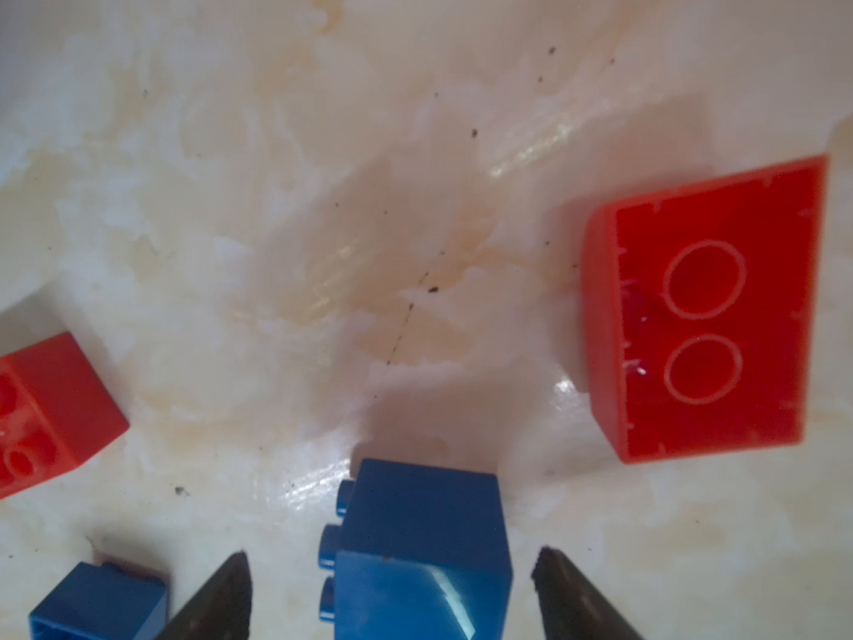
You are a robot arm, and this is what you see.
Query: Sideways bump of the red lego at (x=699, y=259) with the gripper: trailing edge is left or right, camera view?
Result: left
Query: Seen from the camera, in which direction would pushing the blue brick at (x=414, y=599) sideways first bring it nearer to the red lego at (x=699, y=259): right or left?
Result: right
